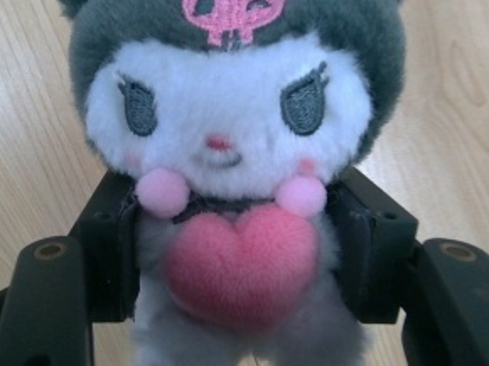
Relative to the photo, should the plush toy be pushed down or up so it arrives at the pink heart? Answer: Down.
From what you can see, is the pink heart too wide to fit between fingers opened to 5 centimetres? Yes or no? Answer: No.
